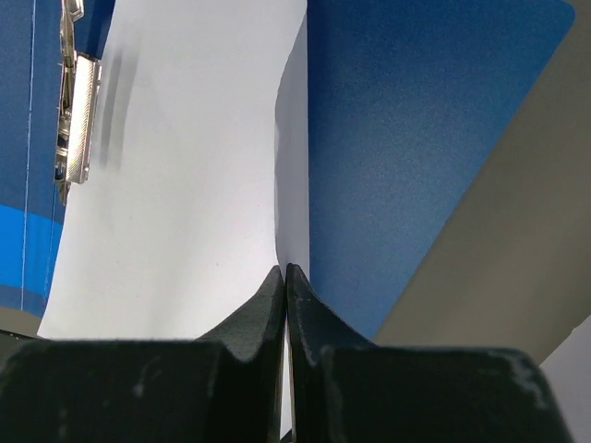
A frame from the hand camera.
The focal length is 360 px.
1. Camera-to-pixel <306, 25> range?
roughly 19 cm
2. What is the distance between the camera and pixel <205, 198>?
roughly 24 cm
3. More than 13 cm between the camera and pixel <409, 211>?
yes
